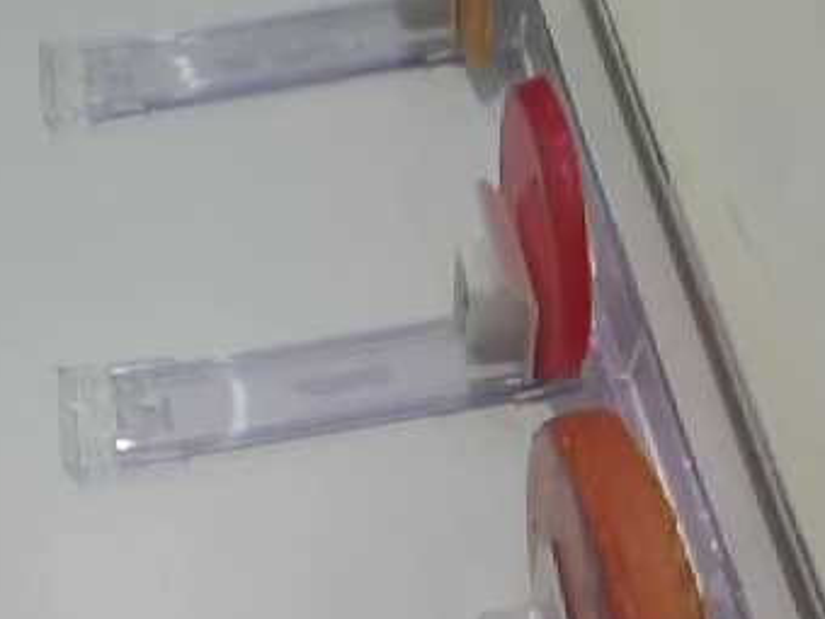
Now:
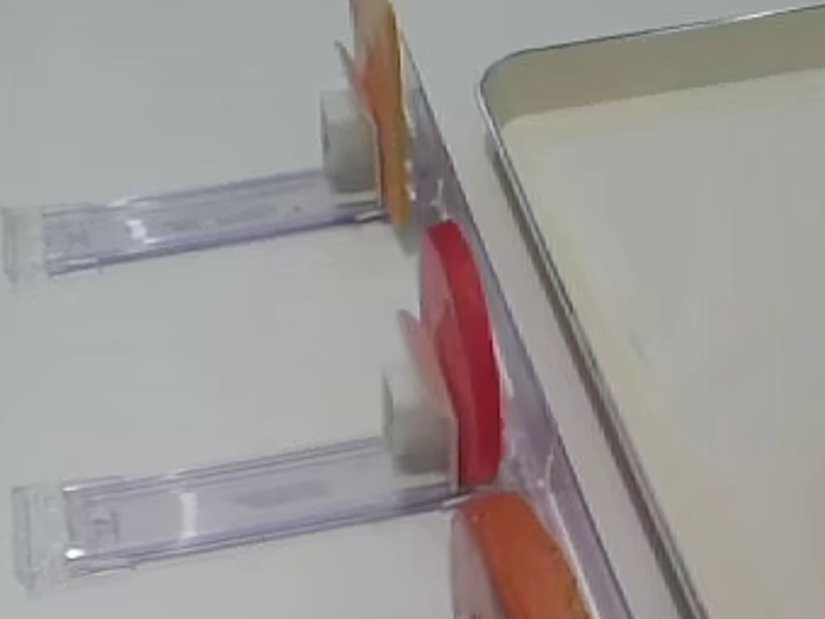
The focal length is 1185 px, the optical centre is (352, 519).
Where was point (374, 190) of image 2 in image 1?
[448, 26]
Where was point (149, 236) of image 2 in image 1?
[198, 78]
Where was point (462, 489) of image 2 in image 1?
[538, 381]
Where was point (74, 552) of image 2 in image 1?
[123, 443]
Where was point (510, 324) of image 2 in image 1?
[598, 192]
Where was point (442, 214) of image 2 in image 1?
[524, 56]
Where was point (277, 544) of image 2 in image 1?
[337, 437]
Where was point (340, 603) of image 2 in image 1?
[404, 504]
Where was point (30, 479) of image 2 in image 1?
[74, 357]
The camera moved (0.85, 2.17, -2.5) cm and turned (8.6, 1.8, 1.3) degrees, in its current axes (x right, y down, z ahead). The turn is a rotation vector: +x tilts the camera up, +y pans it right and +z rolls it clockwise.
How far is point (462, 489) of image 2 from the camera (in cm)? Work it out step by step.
Same point in image 1: (538, 381)
Lens distortion: small
Corrected for the turn = (538, 381) rotated by (-8.6, -1.8, -1.3) degrees = (498, 556)
Shift in y = 556 − 489 = 67 px
Pixels from centre = 556 − 519 = 37 px
Depth = (focal length × move down − pixels from centre × move ahead) ÷ shift = (1185 × 2.17 − 37 × (-2.5)) ÷ 67 = (2571.45 − (-92.5)) ÷ 67 = 2663.95 ÷ 67 = 39.8 cm
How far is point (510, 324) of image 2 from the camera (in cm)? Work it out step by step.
Same point in image 1: (598, 192)
Lens distortion: small
Corrected for the turn = (598, 192) rotated by (-8.6, -1.8, -1.3) degrees = (548, 374)
Shift in y = 374 − 324 = 50 px
Pixels from centre = 374 − 519 = -145 px
Depth = (focal length × move down − pixels from centre × move ahead) ÷ shift = (1185 × 2.17 − (-145) × (-2.5)) ÷ 50 = (2571.45 − 362.5) ÷ 50 = 2208.95 ÷ 50 = 44.2 cm
